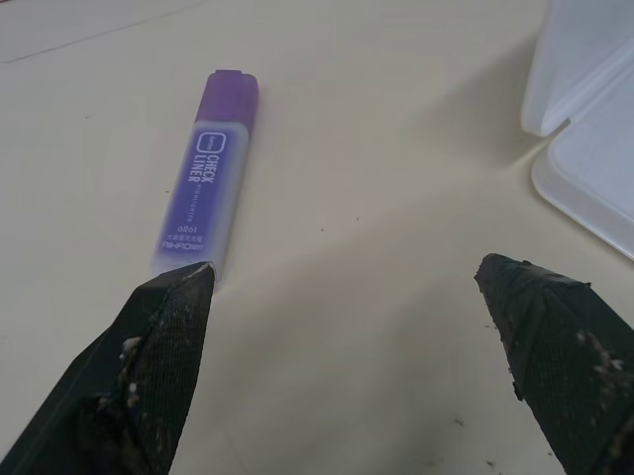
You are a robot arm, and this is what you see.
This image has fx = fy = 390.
| the point at (584, 243) camera depth | 6.6 inches. |
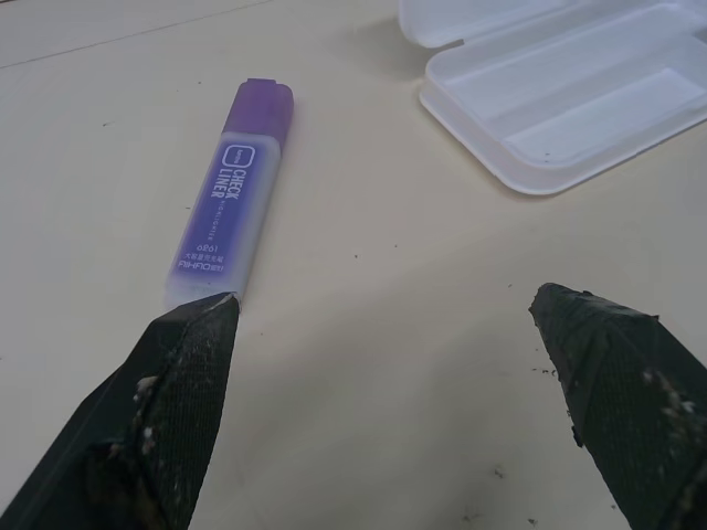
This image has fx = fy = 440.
| the point at (417, 403) camera depth | 5.2 inches. |
